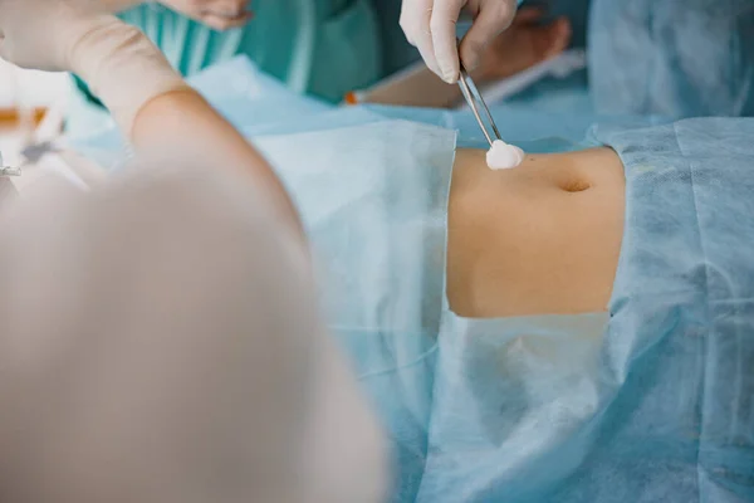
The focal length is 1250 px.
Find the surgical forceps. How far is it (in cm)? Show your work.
Pixel: (473, 101)
Opposite edges: (459, 58), (491, 145)
Span in the image = sqrt((491 - 459)**2 + (145 - 58)**2) = 93 px
Real span ~ 9.5 cm
Depth = focal length * real span / span in the image = 1250 * 9.5 / 93 = 127.7 cm
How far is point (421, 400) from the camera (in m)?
1.168
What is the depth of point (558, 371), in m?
1.133
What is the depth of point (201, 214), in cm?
82.5
